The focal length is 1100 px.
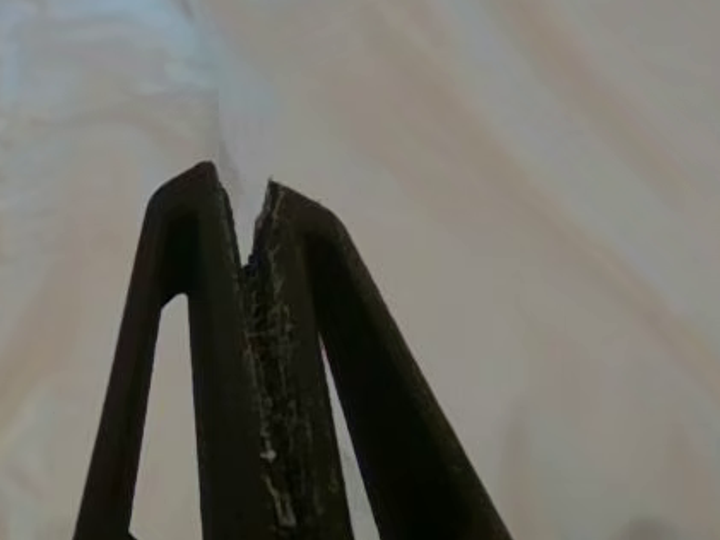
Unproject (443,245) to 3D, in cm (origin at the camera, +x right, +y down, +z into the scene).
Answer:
(3.7, -1.2, 53.5)

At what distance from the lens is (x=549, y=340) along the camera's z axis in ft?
1.62

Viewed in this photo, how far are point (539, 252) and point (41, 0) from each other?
581 mm

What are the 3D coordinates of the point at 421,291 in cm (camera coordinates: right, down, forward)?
(2.6, 1.0, 51.7)

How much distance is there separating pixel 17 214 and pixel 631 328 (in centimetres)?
36.8

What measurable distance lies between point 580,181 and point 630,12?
144 millimetres

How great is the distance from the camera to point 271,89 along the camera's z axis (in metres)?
0.67

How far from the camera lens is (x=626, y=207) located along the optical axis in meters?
0.54

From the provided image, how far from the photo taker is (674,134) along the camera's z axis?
568 millimetres

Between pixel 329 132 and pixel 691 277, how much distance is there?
0.20 m

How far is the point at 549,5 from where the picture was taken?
26.08 inches

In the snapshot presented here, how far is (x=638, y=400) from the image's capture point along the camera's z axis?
479 mm

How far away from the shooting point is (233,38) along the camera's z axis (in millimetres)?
749

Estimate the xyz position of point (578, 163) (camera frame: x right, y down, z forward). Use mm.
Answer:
(102, -52, 561)

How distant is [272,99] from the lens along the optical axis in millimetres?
659

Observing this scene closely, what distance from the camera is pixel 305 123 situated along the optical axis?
24.51 inches
